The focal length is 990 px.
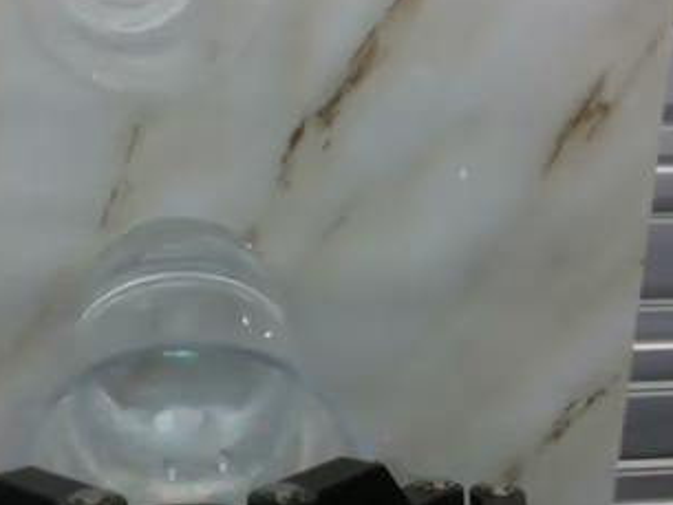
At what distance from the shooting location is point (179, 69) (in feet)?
1.199

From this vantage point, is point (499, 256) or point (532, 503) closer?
point (499, 256)

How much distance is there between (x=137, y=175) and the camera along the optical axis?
0.374 metres

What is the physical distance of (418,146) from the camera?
401 millimetres

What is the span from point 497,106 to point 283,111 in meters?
0.086

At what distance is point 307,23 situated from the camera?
1.223 feet

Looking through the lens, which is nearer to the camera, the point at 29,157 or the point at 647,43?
the point at 29,157

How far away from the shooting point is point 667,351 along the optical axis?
0.465 meters

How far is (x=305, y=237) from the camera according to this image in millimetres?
400

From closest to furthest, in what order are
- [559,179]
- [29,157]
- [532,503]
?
[29,157] → [559,179] → [532,503]

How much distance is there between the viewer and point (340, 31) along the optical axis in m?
0.377

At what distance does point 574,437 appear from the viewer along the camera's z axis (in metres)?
0.466

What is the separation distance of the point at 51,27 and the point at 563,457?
0.953ft

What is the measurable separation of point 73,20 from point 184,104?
0.051 metres

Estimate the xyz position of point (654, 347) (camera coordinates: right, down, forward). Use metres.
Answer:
(0.137, 0.041, 0.462)

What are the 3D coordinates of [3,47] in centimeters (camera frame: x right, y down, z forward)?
(-12.0, -7.4, 34.5)

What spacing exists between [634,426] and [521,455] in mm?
53

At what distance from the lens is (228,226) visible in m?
0.390

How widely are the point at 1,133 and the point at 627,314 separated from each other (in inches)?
10.79

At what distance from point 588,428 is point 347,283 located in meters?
0.135

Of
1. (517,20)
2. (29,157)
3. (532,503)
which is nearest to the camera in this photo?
(29,157)

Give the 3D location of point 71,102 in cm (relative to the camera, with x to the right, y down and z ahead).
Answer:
(-9.8, -5.5, 35.8)

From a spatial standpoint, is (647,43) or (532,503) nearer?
(647,43)
